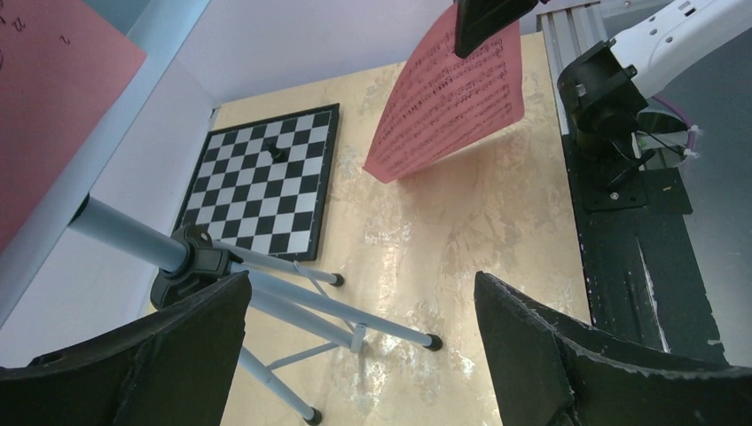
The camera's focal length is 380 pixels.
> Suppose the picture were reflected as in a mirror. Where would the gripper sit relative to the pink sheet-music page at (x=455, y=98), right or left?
right
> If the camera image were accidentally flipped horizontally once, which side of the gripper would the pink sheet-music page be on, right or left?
left
